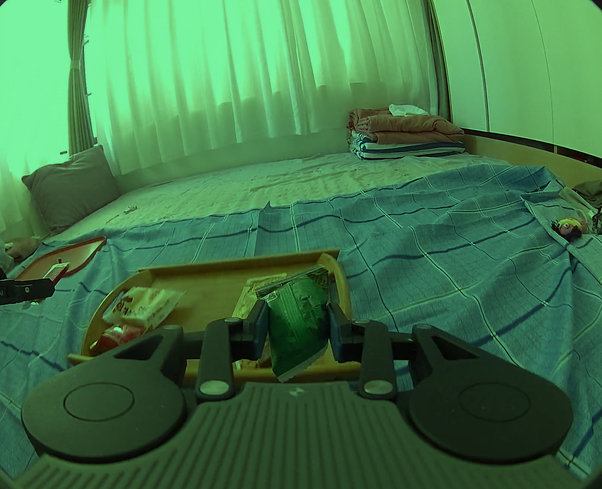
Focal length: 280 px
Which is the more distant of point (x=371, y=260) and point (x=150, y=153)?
point (x=150, y=153)
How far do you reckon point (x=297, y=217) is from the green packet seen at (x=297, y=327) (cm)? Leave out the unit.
49.0
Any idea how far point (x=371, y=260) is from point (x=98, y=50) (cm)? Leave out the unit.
209.7
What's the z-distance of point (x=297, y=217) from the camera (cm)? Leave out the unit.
60.7
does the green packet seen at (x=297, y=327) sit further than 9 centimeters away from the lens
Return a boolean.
true
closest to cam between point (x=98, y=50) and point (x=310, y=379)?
point (x=310, y=379)
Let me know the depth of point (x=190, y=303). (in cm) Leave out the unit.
38.5
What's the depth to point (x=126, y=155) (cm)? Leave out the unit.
150.4
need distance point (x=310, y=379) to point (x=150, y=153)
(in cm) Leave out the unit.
171.7
